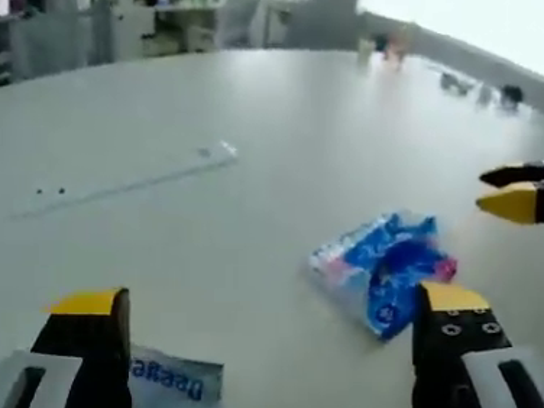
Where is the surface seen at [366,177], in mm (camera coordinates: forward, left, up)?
(412, -132, 35)

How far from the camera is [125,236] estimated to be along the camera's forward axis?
10.90 inches

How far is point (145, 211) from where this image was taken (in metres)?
0.309

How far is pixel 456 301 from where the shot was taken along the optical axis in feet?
0.303

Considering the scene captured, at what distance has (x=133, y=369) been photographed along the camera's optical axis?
0.542ft

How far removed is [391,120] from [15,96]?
0.871m

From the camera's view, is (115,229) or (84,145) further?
(84,145)

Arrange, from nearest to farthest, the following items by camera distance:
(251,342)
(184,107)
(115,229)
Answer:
(251,342), (115,229), (184,107)

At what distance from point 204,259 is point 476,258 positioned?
30.5 cm

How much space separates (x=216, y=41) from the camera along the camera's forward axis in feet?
7.533

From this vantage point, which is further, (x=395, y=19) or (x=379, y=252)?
(x=395, y=19)

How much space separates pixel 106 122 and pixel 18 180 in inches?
7.57

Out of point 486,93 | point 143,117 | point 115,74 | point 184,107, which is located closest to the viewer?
point 143,117

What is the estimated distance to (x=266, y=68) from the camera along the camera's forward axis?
2.552 ft

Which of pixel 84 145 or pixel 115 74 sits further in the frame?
pixel 115 74

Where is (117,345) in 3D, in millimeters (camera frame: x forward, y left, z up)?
(75, 43, -42)

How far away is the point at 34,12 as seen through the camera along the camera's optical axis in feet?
5.775

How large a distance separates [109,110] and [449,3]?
2312mm

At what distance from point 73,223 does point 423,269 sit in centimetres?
35.9

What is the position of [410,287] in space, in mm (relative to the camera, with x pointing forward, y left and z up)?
(257, -126, -80)

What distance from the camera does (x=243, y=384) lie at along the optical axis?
7.47 inches

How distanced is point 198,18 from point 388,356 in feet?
11.173

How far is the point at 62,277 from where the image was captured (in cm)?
22.5
